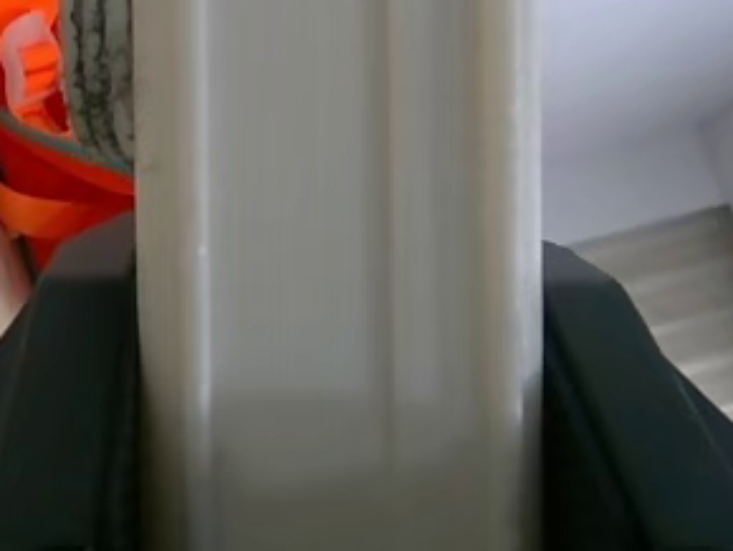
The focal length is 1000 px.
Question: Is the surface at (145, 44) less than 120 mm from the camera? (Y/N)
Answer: Y

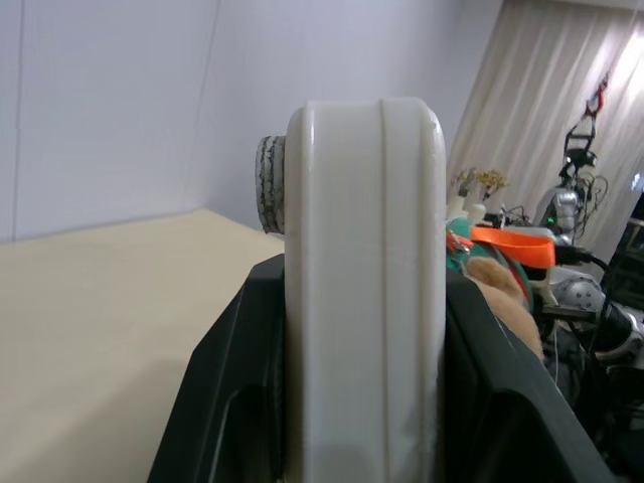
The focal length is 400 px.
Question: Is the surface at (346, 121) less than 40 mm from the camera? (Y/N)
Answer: N

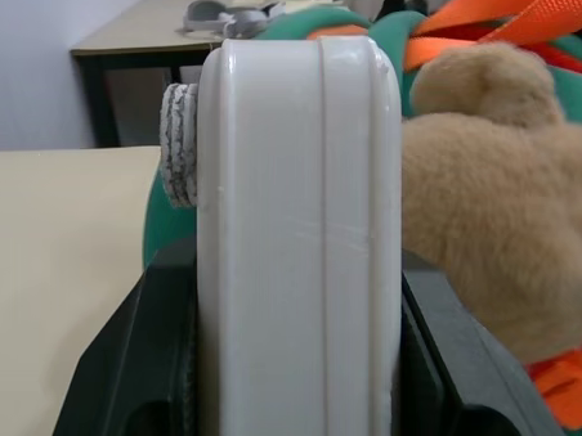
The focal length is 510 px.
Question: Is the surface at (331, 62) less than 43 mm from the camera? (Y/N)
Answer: N

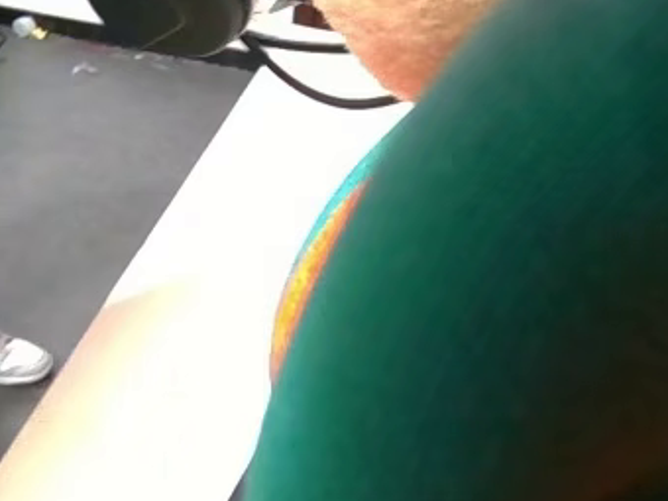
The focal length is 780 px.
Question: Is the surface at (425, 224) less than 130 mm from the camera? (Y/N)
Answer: Y

